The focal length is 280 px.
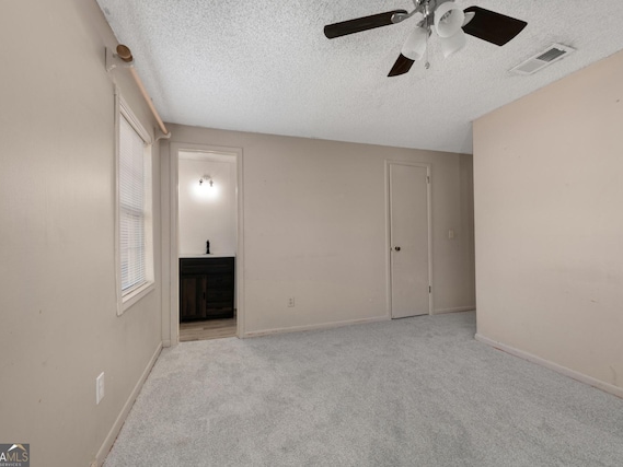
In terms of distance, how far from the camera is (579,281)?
224 centimetres

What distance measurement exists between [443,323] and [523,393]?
5.36 ft

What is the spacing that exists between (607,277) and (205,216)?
466 centimetres

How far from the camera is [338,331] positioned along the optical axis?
11.1ft

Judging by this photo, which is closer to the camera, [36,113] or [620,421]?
[36,113]

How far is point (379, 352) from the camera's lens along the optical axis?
9.03ft

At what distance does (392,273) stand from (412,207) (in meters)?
0.99

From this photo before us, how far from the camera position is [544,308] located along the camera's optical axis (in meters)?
2.49

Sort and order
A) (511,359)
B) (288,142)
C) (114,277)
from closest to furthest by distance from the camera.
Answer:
(114,277)
(511,359)
(288,142)

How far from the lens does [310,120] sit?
303 centimetres

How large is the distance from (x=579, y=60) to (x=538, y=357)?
94.8 inches

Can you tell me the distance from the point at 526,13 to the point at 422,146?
2.35m

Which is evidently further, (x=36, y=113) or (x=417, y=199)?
(x=417, y=199)

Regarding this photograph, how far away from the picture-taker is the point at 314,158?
11.8 feet

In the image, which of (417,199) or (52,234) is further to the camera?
(417,199)

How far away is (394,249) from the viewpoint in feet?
12.8

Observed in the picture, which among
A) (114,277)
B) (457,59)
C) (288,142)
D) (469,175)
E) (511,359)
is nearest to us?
(114,277)

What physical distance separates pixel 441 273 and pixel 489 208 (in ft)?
4.81

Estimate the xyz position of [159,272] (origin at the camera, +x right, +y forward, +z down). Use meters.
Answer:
(-1.60, 2.96, 0.42)

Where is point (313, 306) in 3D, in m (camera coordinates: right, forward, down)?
(0.03, 3.52, 0.92)

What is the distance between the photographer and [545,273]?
97.7 inches

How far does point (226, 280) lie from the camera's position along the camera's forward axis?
403 centimetres

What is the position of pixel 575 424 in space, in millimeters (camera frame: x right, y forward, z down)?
(1580, 1697, 1148)
